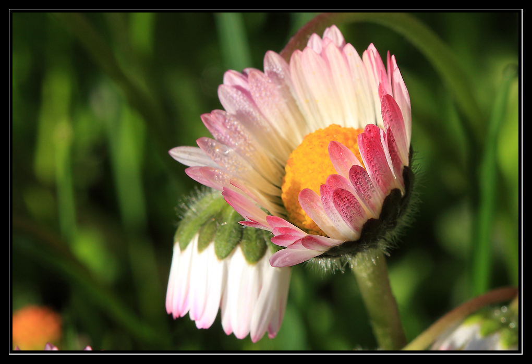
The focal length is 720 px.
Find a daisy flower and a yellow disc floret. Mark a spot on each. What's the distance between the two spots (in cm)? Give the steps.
Daisy flower: pixel (310, 149), depth: about 5.4 cm
Yellow disc floret: pixel (313, 170), depth: about 5.3 cm
Offset across the image: about 0.2 cm
Depth offset = 5.4 - 5.3 = 0.1 cm
Distance = sqrt(offset across the image^2 + depth offset^2) = sqrt(0.2^2 + 0.1^2) = 0.2 cm
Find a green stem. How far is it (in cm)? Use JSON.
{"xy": [378, 299], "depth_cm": 5.6}
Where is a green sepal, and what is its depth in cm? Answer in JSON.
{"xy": [219, 228], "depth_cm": 5.4}
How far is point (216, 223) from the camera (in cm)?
5.5
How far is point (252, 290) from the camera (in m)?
0.053
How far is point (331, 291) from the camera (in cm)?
8.3
